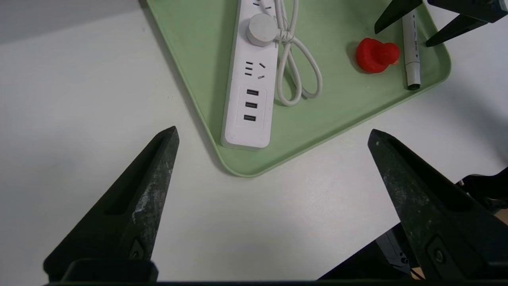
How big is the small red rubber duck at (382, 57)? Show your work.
Actual size ≈ 5.1 cm
Endpoints: (356, 52), (398, 61)
Apparent size = √((398 - 356)² + (61 - 52)²) = 43 px
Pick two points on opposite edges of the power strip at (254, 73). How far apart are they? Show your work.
Actual size ≈ 5.0 cm
Endpoints: (229, 71), (275, 76)
Apparent size = √((275 - 229)² + (76 - 71)²) = 46 px
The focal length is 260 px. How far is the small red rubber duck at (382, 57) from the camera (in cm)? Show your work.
Distance = focal length · actual size / apparent size = 260 · 5.1 / 43 = 30.8 cm
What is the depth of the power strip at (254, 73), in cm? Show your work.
Distance = focal length · actual size / apparent size = 260 · 5.0 / 46 = 28.3 cm
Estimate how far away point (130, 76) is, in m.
0.274
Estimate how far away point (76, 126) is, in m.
0.254
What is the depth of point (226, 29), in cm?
30.5
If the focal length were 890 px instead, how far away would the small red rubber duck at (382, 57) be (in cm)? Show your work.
Distance = focal length · actual size / apparent size = 890 · 5.1 / 43 = 105.6 cm
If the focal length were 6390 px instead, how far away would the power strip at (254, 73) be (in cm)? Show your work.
Distance = focal length · actual size / apparent size = 6390 · 5.0 / 46 = 694.6 cm
